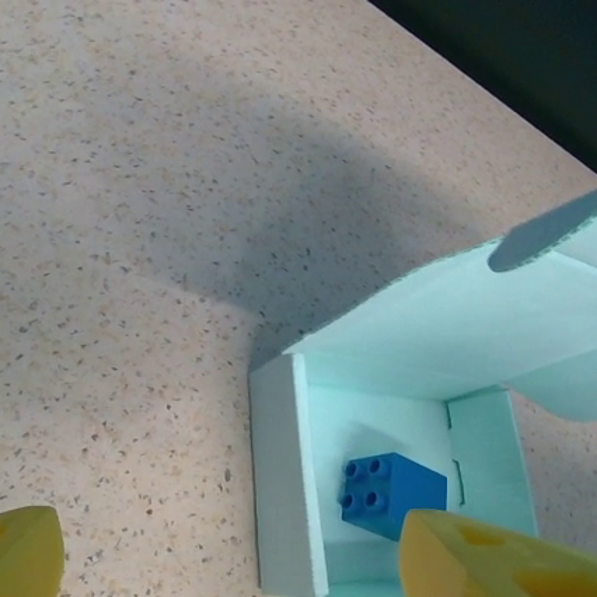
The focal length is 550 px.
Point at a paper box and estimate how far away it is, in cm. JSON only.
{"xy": [554, 311], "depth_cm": 20.5}
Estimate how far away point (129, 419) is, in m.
0.23
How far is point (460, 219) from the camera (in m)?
0.42
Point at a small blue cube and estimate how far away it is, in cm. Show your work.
Pixel: (386, 484)
Edges: (377, 533), (406, 458)
Size in pixels = sqrt((406 - 377)**2 + (533 - 458)**2) = 80 px
Real size ~ 4.0 cm
Depth = focal length * real size / size in pixels = 550 * 4.0 / 80 = 27.5 cm
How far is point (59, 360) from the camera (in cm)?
22.6
